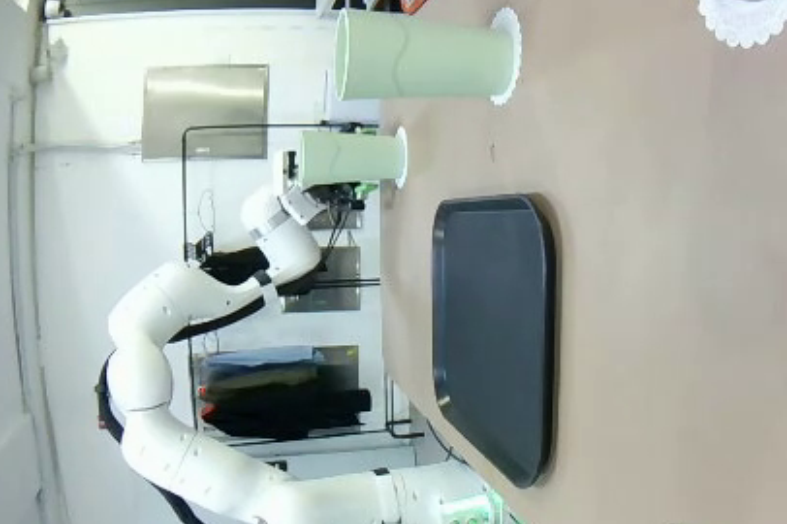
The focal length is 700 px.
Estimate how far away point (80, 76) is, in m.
3.803
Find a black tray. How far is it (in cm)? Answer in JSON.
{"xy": [495, 255], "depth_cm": 68.4}
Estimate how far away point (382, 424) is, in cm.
463.6
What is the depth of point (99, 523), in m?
4.317
